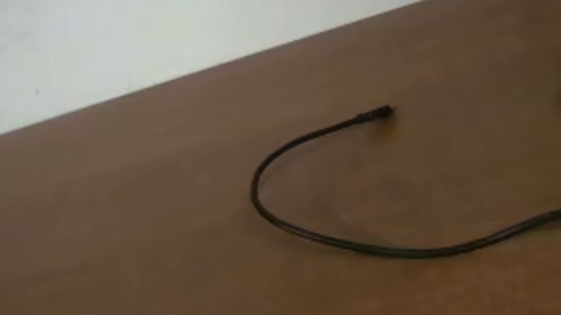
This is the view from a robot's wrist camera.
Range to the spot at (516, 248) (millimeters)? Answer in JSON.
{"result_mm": 321}

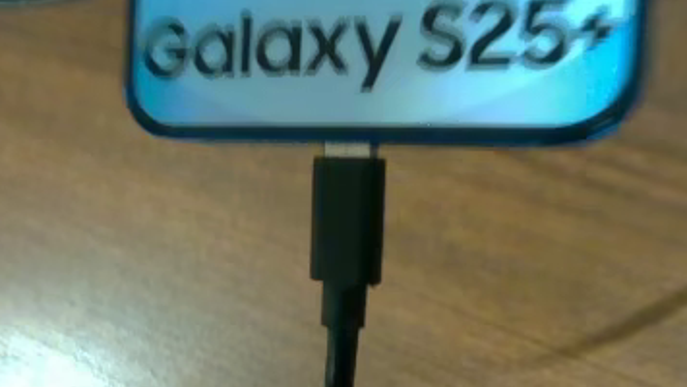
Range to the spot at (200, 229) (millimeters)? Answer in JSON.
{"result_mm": 328}

